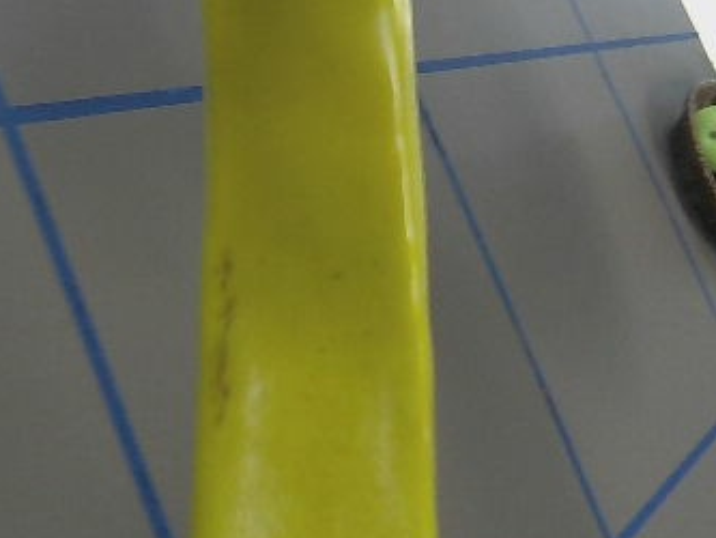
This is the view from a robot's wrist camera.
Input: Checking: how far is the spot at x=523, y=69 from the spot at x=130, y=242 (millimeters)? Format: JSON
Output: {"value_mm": 554}
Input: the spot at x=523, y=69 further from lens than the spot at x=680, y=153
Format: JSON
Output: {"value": false}
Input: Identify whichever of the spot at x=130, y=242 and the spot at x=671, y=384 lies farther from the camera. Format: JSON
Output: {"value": "spot at x=671, y=384"}
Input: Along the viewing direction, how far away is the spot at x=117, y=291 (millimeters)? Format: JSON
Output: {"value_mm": 505}
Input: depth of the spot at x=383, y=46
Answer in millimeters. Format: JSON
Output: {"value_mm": 140}
